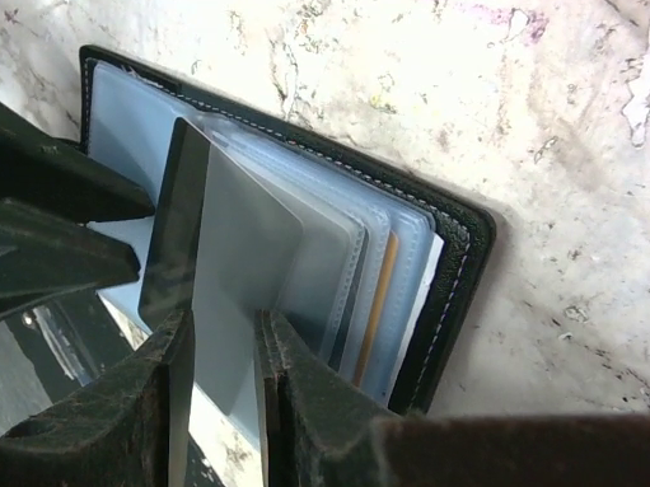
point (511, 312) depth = 120 mm
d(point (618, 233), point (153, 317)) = 148 mm
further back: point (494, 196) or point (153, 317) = Point (153, 317)
